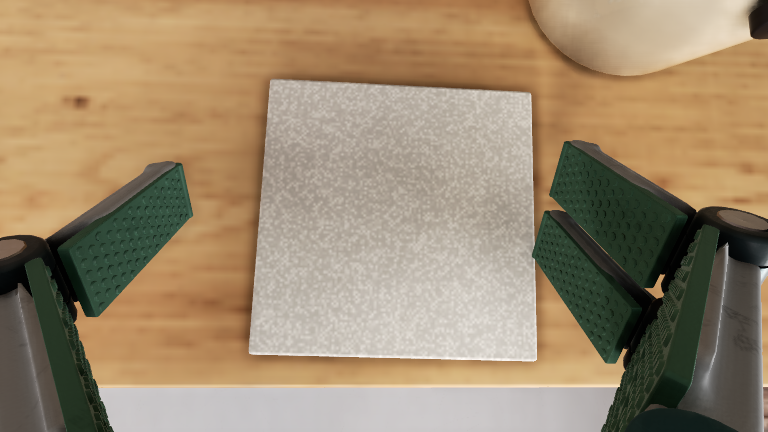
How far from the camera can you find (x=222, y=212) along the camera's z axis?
22.0 cm

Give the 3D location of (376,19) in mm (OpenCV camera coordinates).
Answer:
(-5, -124, 241)

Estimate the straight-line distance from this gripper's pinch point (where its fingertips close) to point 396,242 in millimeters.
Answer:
39

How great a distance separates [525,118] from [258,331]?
7.32 inches

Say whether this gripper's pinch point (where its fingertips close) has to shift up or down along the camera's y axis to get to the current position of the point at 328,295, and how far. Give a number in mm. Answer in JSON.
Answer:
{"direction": "down", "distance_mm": 51}

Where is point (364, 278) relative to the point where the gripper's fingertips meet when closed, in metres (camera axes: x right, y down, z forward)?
(-0.004, 0.042, 0.025)

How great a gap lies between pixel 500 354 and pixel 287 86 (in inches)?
7.29

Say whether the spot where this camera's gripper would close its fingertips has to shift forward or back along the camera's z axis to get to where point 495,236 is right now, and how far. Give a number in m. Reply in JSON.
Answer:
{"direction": "forward", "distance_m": 0.031}

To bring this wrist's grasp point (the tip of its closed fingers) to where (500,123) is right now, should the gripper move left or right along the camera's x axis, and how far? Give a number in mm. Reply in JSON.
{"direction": "right", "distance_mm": 72}

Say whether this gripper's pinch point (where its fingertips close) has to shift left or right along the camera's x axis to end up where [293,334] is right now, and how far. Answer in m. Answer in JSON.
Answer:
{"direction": "left", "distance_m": 0.040}

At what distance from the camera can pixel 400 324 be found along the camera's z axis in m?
0.198

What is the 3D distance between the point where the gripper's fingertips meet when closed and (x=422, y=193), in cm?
4.3

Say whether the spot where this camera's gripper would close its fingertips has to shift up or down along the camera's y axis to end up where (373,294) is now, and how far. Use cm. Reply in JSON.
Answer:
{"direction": "down", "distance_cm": 5.0}

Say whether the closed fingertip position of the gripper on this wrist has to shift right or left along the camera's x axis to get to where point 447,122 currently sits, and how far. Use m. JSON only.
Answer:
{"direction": "right", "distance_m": 0.042}

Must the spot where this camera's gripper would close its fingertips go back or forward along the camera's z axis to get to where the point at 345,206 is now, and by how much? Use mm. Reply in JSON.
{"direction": "forward", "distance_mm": 30}

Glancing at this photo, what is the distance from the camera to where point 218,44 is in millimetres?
234

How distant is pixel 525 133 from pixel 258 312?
0.175 meters

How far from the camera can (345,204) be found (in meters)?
0.206

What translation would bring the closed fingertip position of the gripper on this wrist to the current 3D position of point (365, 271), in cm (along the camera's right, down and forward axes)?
(-0.4, 3.8, 2.6)

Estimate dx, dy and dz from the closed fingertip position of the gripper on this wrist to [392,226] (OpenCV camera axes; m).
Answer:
(0.011, 0.015, 0.030)
